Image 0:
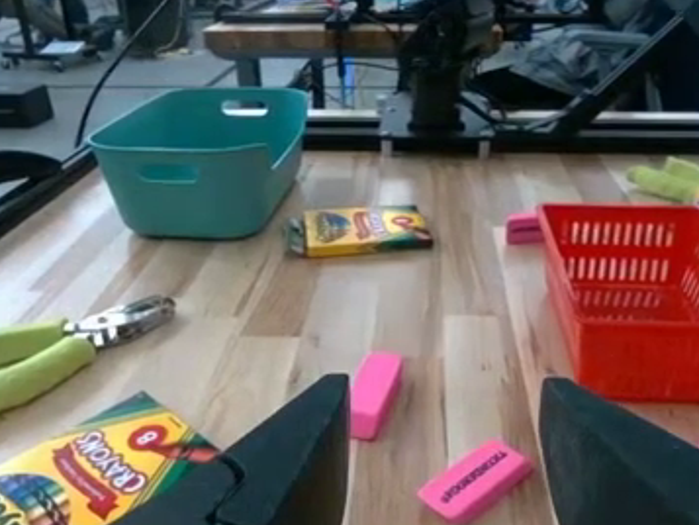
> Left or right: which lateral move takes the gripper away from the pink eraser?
Left
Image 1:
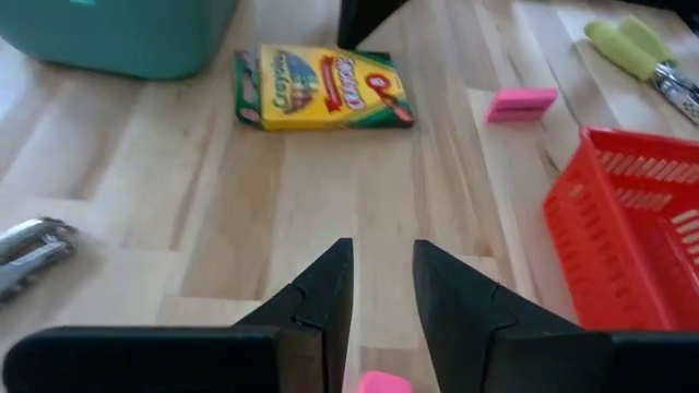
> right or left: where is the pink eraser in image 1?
Right
